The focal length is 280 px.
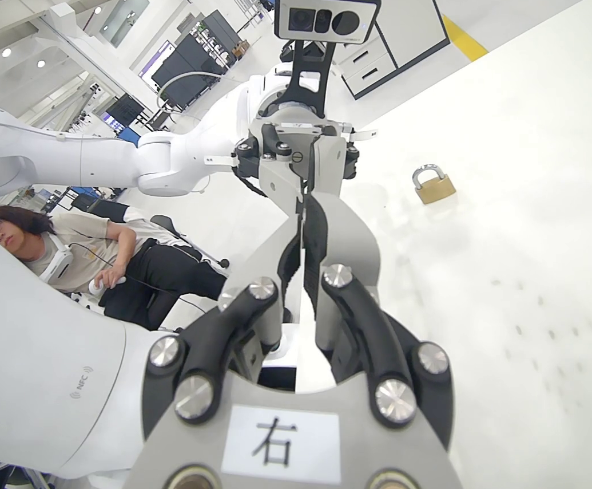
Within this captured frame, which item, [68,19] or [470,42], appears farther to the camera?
[68,19]

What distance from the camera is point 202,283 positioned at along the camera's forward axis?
115.2 centimetres

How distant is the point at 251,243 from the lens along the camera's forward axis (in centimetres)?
182.2

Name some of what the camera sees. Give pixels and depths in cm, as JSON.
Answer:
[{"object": "lock", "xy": [434, 184], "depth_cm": 36.3}]

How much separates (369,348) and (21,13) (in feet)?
19.287

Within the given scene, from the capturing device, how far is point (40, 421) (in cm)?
32.2

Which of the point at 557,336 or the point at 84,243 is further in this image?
the point at 84,243

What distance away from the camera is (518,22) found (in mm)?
1535

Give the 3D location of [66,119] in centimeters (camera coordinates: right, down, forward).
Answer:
(-435.2, -234.3, 463.5)

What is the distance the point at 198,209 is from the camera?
2764mm

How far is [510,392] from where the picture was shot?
0.780 ft

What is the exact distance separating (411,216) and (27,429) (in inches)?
22.25

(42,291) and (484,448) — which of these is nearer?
(484,448)

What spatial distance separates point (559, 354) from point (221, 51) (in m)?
5.517

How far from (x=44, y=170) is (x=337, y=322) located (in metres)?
0.557

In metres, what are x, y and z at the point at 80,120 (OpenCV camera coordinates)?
(-4.037, -2.295, 4.618)

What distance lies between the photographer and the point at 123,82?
13.750 feet

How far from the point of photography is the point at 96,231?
1.123 metres
